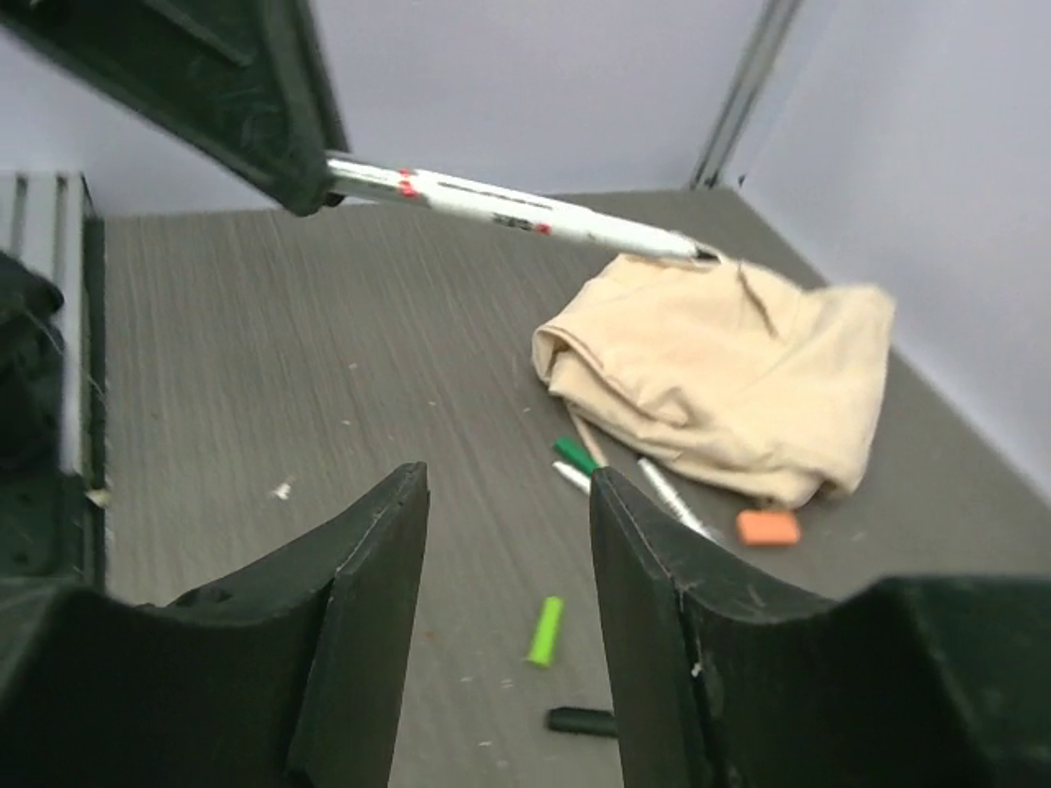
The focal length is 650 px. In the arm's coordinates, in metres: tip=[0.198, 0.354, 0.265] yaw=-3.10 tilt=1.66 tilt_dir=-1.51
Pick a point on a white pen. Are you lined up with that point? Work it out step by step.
White pen: pixel (477, 201)
Going straight down, the gripper lands at: (424, 780)
Error right in the picture: about -0.016 m (as if seen from straight overhead; perspective puts the point's pixel right of the landing spot)
Error up in the picture: about 0.060 m
Picture right, in the arm's axes = (cos(yaw), sin(yaw)) = (cos(-3.10), sin(-3.10)) = (-0.999, -0.042)
Picture up, in the arm's axes = (-sin(yaw), cos(yaw)) = (0.042, -0.999)
Move = error right * picture right + error up * picture up = -0.016 * (-0.999, -0.042) + 0.060 * (0.042, -0.999) = (0.019, -0.059) m
Goal = tip + move = (0.198, 0.354) + (0.019, -0.059) = (0.217, 0.295) m
Distance to move = sqrt(0.019^2 + (-0.059)^2) = 0.062 m
Lined up (within 0.02 m)? 0.062 >= 0.02, so no
